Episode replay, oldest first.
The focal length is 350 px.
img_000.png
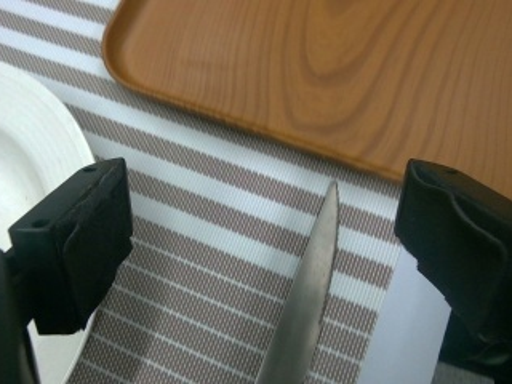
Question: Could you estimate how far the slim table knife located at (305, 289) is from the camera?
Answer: about 16.5 cm

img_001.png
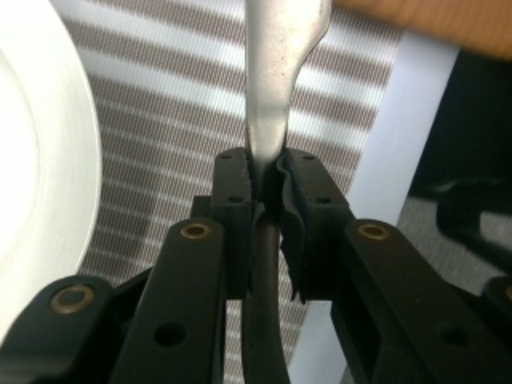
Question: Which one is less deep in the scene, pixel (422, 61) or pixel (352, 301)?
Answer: pixel (352, 301)

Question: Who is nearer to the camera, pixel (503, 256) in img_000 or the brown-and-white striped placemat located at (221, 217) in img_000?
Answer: pixel (503, 256) in img_000

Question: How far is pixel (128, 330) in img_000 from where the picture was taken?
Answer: about 17.1 cm

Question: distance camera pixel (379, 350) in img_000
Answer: about 16.5 cm

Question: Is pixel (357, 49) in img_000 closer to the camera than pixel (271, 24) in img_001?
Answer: nope

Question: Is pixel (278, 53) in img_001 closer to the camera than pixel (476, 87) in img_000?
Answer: yep

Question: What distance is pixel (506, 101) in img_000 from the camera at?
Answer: about 19.0 cm

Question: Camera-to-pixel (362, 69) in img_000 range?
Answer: about 19.7 cm

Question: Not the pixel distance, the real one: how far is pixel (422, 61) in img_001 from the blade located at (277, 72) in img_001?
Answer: about 12.2 cm

